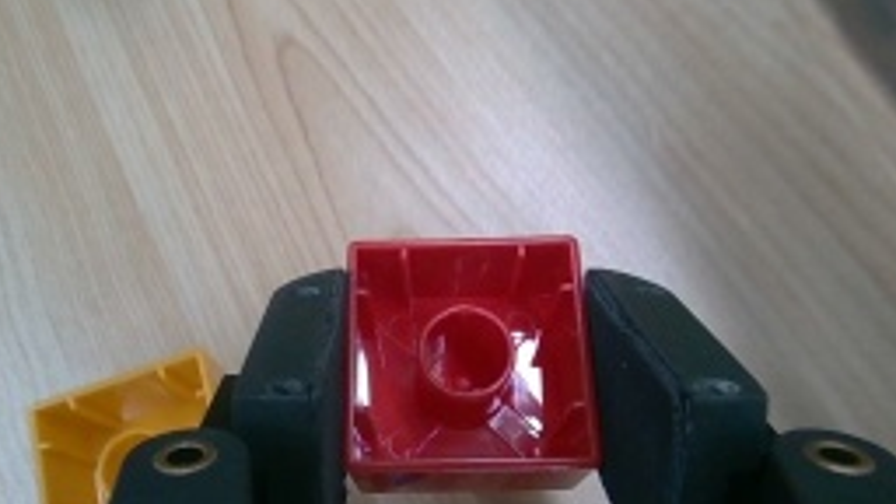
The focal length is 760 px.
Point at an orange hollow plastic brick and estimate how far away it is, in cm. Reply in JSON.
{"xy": [92, 421], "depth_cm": 13.1}
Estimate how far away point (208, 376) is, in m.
0.127
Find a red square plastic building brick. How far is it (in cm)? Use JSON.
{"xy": [470, 365], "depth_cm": 10.3}
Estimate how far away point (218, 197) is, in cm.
16.7
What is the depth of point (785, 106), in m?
0.161
